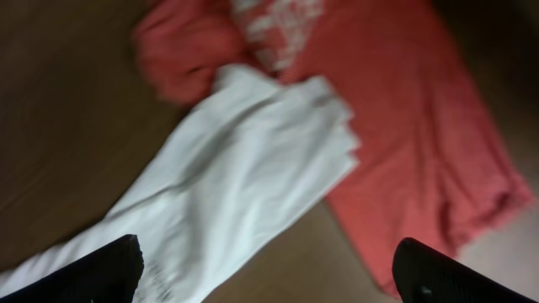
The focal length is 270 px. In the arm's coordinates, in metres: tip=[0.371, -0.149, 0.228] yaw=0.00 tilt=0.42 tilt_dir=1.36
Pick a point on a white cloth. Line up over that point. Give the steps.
White cloth: at (253, 158)
Spot straight below the gripper: (250, 179)
Offset right in the image ≈ 0.004 m
Offset up in the image ≈ 0.023 m
Image right, in the arm's axes = (cos(yaw), sin(yaw)) = (cos(0.00), sin(0.00)) = (1.000, 0.000)
Image up, in the arm's axes = (-sin(yaw), cos(yaw)) = (0.000, 1.000)
Move = offset right × image right + offset up × image up = 0.004 × (1.000, 0.000) + 0.023 × (0.000, 1.000) = (0.004, 0.023) m
Target = tip + move = (0.371, -0.149) + (0.004, 0.023) = (0.375, -0.126) m
Length of the move = √(0.004² + 0.023²) = 0.023 m
Lined up to begin with (within 0.02 m)? 0.023 ≥ 0.02, so no
